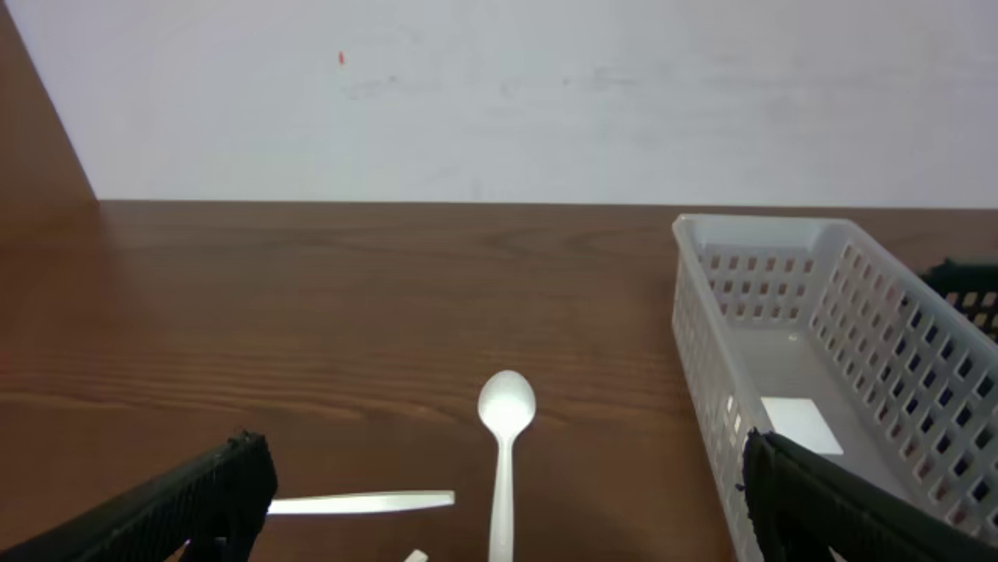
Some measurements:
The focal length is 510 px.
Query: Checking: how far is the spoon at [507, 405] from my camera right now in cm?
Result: 31.8
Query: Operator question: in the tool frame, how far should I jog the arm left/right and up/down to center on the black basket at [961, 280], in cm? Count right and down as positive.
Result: 28.3, 6.3
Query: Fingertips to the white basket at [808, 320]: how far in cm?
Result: 37.3
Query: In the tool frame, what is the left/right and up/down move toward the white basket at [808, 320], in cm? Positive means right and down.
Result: 23.4, 12.4
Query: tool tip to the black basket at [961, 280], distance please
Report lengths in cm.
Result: 35.8
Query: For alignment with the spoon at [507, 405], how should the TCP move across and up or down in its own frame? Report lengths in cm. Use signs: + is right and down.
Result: 0.3, 13.7
